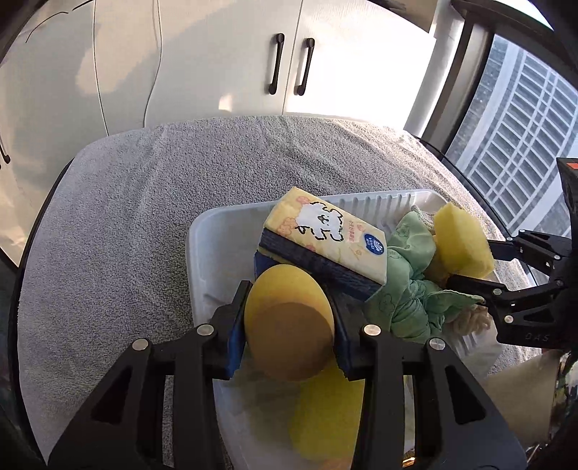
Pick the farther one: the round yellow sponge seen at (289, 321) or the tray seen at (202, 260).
The tray
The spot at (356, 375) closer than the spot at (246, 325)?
Yes
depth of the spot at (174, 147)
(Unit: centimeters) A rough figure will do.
25 cm
